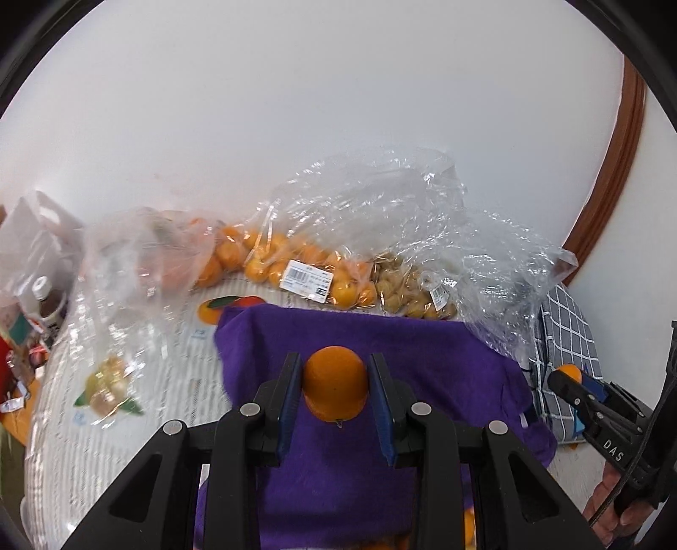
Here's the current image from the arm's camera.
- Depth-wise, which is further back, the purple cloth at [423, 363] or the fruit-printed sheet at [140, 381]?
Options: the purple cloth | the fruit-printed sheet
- the purple cloth
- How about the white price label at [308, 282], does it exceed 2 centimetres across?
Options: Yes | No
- Yes
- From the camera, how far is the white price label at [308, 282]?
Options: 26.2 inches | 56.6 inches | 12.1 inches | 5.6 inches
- 12.1 inches
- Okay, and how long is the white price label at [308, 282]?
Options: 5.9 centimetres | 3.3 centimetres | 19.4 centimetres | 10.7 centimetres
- 5.9 centimetres
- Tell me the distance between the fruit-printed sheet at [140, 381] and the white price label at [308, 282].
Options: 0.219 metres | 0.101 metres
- 0.219 metres
